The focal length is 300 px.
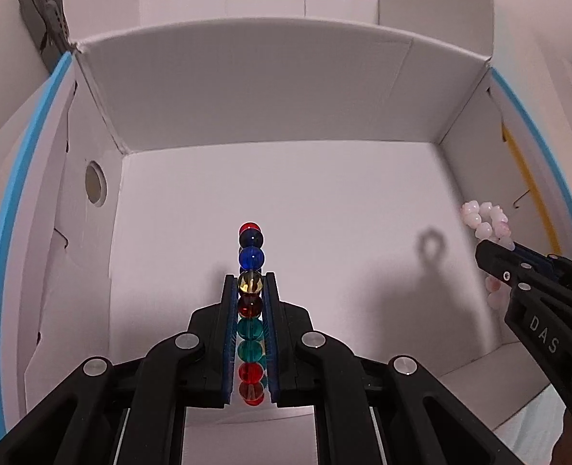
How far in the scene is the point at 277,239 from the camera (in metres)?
0.221

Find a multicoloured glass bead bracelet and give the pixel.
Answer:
(252, 258)

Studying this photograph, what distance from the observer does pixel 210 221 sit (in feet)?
0.721

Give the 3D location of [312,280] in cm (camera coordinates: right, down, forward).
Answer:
(2.0, 3.5, 21.2)

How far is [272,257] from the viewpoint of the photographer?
0.705 feet

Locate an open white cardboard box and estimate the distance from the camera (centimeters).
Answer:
(275, 101), 21.3 centimeters

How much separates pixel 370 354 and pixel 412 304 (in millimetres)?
52

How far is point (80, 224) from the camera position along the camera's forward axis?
153 millimetres

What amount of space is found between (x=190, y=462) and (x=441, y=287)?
23.2cm

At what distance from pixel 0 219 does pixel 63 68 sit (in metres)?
0.101

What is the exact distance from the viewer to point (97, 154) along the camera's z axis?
18.0cm

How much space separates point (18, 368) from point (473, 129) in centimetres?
36.7

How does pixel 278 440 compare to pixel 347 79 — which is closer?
pixel 278 440

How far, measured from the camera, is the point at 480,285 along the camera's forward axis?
229mm

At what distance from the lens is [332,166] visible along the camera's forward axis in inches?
10.05

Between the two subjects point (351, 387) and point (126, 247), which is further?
point (126, 247)

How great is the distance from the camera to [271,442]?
0.164 meters

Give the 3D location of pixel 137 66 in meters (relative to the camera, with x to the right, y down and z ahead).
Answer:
(-0.096, -0.110, 0.156)

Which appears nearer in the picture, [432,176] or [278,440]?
[278,440]
